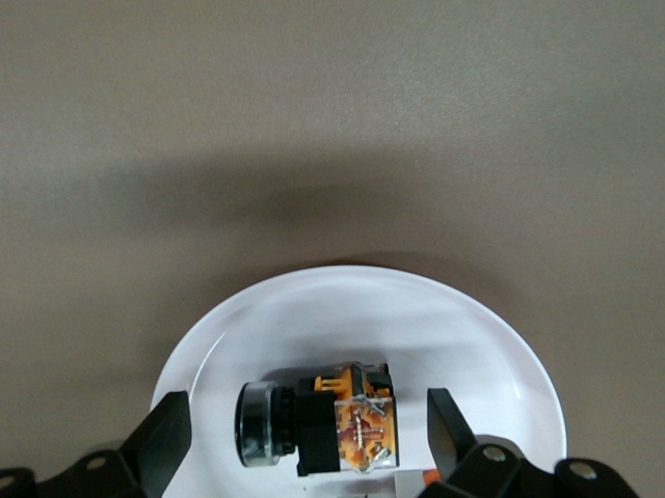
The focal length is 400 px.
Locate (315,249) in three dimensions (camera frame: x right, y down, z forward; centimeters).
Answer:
(-0.8, 0.0, 17.5)

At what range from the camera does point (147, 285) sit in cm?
18.3

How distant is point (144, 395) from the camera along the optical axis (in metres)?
0.198

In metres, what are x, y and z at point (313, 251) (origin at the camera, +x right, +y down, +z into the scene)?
(-0.009, 0.000, 0.175)

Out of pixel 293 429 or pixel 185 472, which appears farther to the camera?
pixel 185 472

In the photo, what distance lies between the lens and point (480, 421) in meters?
0.186

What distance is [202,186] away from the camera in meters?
0.170

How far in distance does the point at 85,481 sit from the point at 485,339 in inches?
5.80

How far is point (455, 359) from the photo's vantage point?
17.7cm

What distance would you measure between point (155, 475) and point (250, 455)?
49 millimetres

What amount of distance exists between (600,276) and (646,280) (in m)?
0.020

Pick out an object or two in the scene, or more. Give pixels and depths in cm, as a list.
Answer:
- switch [324, 423]: 16.0 cm

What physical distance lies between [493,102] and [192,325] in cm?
16.1

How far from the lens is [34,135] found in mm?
168

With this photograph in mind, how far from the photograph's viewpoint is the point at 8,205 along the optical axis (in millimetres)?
176

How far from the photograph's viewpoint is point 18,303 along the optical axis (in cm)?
18.8

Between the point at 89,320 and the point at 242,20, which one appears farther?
the point at 89,320

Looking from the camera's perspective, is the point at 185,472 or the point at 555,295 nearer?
the point at 555,295
